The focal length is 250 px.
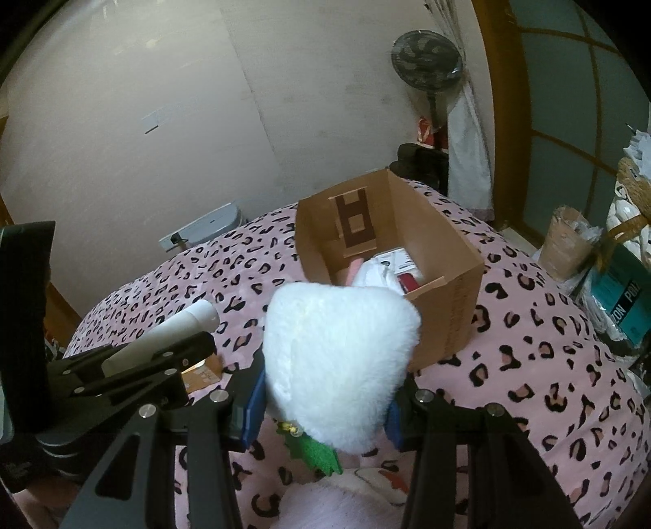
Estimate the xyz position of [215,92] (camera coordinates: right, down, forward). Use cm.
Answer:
(-50.4, -91.3, 87.9)

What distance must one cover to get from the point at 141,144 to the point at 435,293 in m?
1.435

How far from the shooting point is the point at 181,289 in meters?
0.572

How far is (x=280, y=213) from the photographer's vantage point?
0.707m

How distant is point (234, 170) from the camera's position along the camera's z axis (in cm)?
115.7

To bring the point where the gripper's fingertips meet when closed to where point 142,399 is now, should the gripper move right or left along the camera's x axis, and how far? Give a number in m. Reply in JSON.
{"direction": "left", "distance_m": 0.077}

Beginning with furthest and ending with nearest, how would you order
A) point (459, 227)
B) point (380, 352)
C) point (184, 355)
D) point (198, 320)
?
point (459, 227) > point (198, 320) > point (184, 355) > point (380, 352)

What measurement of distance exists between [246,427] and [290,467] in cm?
25.0

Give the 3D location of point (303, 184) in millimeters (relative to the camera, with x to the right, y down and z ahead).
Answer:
(-90, -537, 1307)

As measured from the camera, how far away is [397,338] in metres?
0.080

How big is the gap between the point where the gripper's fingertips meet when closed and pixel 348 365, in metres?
0.051

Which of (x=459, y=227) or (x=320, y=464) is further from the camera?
(x=459, y=227)

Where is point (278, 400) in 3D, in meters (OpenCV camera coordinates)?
(-0.016, 0.045, 0.087)

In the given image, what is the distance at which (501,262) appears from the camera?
357mm

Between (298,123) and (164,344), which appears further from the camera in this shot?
(298,123)

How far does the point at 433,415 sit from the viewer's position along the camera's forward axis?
0.063 metres

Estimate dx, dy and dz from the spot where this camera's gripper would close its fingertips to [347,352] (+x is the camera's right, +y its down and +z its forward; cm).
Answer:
(0.8, -1.3, -4.8)

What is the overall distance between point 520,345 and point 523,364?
0.028 metres

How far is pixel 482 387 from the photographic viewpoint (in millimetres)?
235

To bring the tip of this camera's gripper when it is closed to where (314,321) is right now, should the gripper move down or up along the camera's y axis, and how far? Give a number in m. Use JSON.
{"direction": "up", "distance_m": 0.022}

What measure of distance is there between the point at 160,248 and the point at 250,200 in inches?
24.85

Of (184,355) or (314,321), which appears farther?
(184,355)

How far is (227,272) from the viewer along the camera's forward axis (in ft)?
1.835

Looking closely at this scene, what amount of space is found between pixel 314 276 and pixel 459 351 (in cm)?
21.0

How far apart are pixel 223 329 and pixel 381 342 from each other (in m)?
0.396

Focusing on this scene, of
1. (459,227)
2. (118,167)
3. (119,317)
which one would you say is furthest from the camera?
(118,167)

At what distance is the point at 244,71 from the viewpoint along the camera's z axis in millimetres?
847
